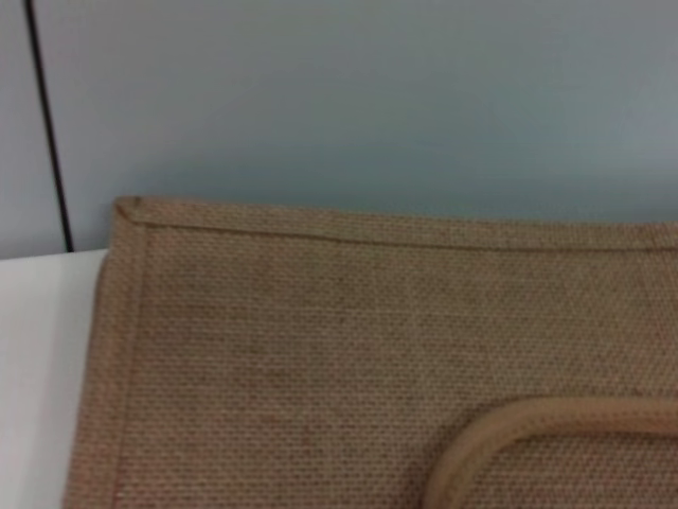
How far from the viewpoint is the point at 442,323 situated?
0.251 metres

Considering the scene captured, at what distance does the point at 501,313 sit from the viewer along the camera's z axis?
25.8 centimetres

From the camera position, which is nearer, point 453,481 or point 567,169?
point 453,481

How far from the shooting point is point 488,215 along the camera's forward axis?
12.25 inches

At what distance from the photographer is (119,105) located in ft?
0.760

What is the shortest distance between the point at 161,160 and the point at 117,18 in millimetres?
59

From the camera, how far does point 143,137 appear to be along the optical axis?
0.244 m

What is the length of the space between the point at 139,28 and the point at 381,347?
139 mm

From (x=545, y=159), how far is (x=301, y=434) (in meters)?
0.168

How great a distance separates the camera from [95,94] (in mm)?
226

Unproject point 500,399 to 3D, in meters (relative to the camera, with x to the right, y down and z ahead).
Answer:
(0.062, 0.052, 0.237)

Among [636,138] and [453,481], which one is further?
[636,138]

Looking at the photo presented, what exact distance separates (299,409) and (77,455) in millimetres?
71

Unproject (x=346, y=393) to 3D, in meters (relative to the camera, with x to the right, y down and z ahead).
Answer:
(0.005, 0.048, 0.228)

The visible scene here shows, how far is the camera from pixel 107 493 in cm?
19.5

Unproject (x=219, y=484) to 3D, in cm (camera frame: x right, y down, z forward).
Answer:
(-3.5, 7.1, 20.2)

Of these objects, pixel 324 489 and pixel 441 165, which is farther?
pixel 441 165

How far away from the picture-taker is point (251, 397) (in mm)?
222

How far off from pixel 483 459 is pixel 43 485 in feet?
0.467

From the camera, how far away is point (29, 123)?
0.228 metres

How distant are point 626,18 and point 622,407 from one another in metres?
0.146
